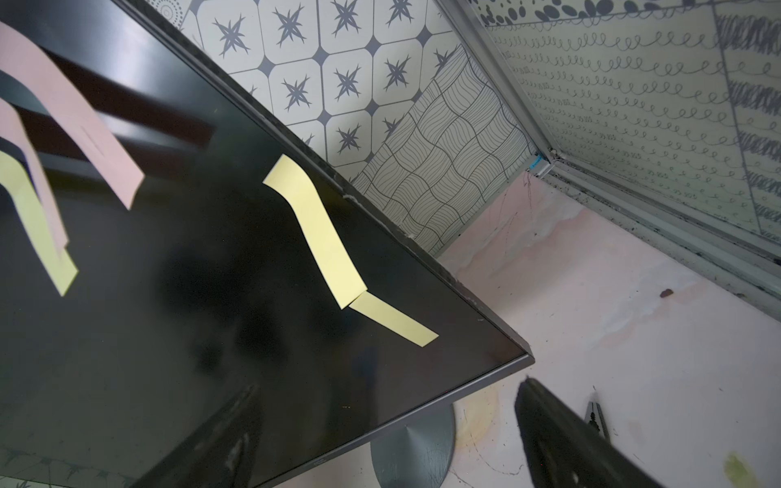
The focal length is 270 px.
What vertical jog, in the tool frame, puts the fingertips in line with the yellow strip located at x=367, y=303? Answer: Down by 0.038 m
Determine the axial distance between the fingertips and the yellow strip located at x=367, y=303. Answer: Around 0.092 m
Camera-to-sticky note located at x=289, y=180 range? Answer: Around 0.138 m
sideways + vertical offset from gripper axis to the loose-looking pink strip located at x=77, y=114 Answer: Left by 0.123 m; up by 0.081 m
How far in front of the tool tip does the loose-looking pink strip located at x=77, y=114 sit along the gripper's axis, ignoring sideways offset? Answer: Around 0.052 m
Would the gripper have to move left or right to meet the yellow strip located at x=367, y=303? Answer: Left
